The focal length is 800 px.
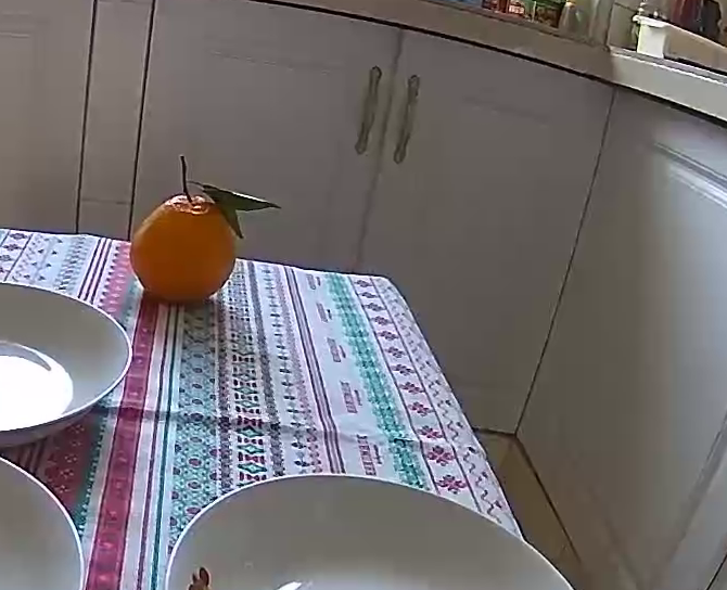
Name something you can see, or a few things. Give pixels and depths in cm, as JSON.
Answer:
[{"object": "patterned cloth", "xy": [275, 373], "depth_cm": 53.5}]

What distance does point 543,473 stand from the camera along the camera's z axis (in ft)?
4.547

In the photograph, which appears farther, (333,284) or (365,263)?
(365,263)

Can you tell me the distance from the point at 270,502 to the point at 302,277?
39.2cm

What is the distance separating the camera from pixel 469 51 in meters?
1.250

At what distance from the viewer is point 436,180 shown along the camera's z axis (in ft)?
4.340

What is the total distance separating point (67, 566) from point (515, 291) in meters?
1.212

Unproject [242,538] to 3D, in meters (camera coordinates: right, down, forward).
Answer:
(-0.050, 0.103, 0.329)

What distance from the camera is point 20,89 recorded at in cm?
115.7

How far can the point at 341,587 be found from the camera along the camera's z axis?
13.38 inches

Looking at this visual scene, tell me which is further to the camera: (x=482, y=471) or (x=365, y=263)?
(x=365, y=263)

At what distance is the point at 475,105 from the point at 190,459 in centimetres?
99.6

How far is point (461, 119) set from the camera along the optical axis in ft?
4.233

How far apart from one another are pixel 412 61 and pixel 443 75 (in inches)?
2.09

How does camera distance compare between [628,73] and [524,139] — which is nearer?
[628,73]

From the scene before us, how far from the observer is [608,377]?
123.7cm

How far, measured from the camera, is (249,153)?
1.263 m

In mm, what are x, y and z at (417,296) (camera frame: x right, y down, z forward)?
(93, 1, 1395)
